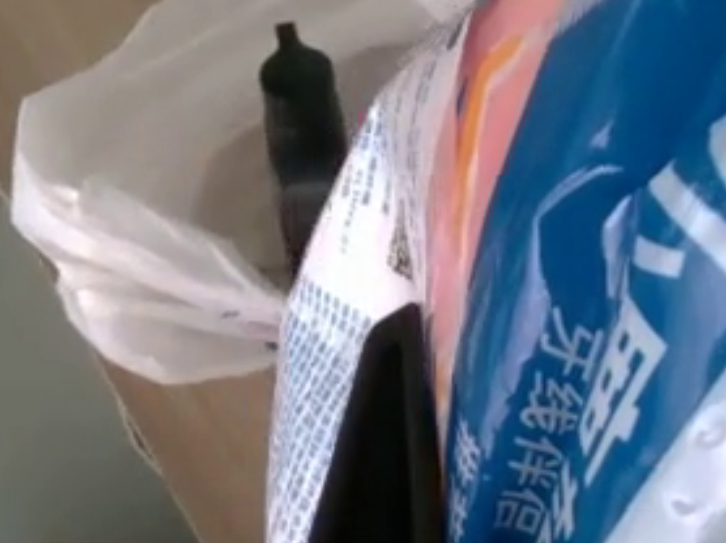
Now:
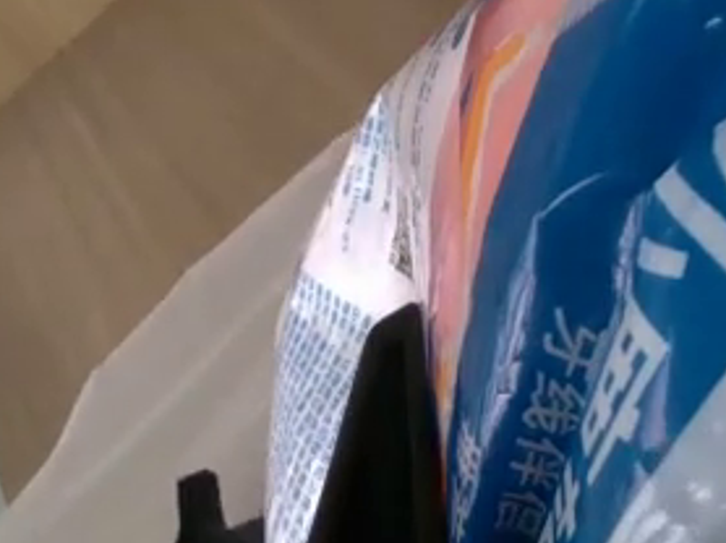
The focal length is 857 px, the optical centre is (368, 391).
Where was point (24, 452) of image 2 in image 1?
[14, 105]
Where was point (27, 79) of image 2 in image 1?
out of view
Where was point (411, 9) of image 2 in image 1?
out of view
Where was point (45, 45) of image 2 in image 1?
out of view
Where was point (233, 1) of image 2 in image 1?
out of view
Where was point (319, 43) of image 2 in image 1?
out of view
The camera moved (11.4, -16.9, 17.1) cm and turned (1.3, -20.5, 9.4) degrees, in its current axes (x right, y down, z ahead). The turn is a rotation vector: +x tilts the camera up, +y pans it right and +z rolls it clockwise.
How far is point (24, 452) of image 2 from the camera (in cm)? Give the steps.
Same point in image 1: (14, 105)
Lens distortion: small
Corrected for the turn = (14, 105) rotated by (-1.3, 20.5, -9.4) degrees = (303, 181)
Shift in x = 303 - 24 = 279 px
Pixels from centre = 303 - 368 = -65 px
Depth = (focal length * move right - pixels from centre * move ahead) / shift = (857 * 11.4 - (-65) * 17.1) / 279 = (9769.8 - (-1111.5)) / 279 = 10881.3 / 279 = 39.0 cm
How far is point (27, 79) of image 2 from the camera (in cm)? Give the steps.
Same point in image 1: out of view, so can't triangulate
Estimated depth ~ 54.7 cm
